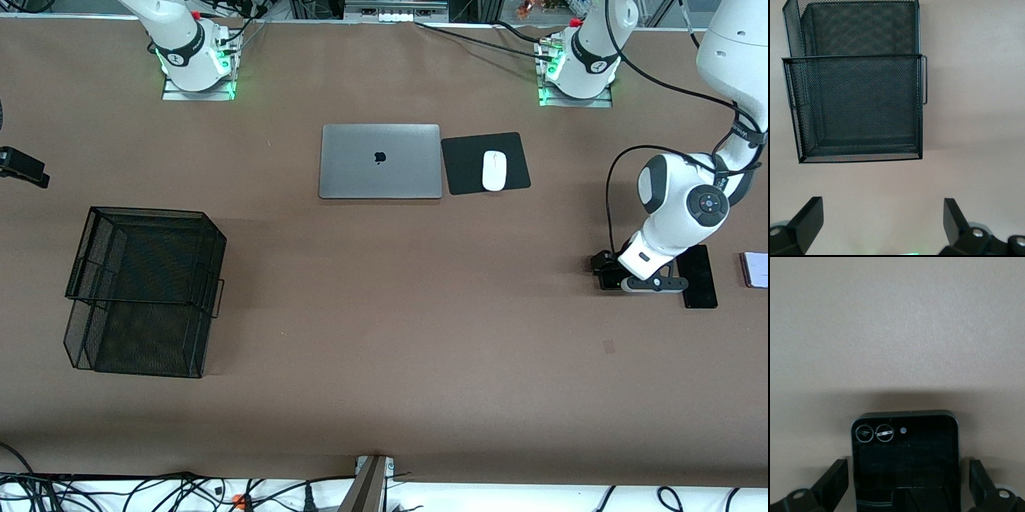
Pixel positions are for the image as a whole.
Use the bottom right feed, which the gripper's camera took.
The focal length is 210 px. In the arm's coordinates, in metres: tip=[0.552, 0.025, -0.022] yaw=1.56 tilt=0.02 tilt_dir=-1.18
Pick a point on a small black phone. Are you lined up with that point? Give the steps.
Small black phone: at (905, 461)
Going straight down, the gripper lands at: (909, 464)
Offset right in the image ≈ 0.001 m
Offset up in the image ≈ 0.016 m
Image right, in the arm's axes = (cos(yaw), sin(yaw)) = (cos(1.56), sin(1.56)) = (0.011, 1.000)
Image up, in the arm's axes = (-sin(yaw), cos(yaw)) = (-1.000, 0.011)
Move = offset right × image right + offset up × image up = 0.001 × (0.011, 1.000) + 0.016 × (-1.000, 0.011) = (-0.016, 0.001) m
New position = tip + move = (0.552, 0.025) + (-0.016, 0.001) = (0.536, 0.026) m
Distance to move = √((-0.016)² + 0.001²) = 0.016 m
Lined up (within 0.02 m)? 0.016 < 0.02, so yes
